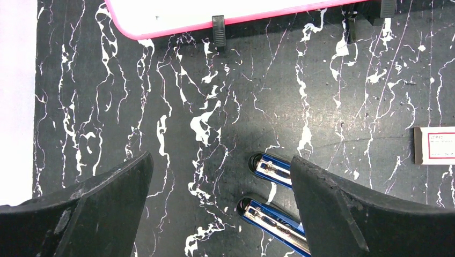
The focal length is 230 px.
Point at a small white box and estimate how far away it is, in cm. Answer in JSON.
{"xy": [433, 137], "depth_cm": 23.3}
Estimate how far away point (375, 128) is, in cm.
25.4
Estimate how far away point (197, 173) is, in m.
0.29
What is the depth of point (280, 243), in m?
0.27
